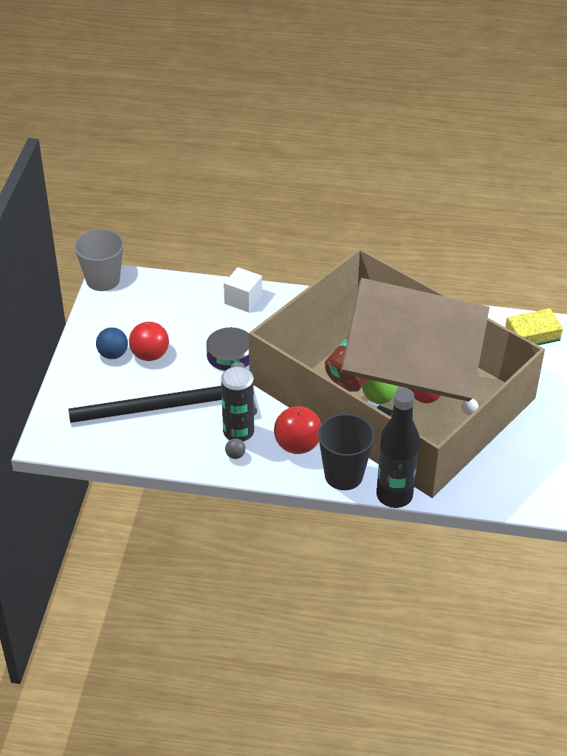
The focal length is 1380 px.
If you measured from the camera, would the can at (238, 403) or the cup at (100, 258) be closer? The can
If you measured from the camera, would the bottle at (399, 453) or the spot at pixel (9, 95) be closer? The bottle at (399, 453)
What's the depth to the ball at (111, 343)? 2.42 m
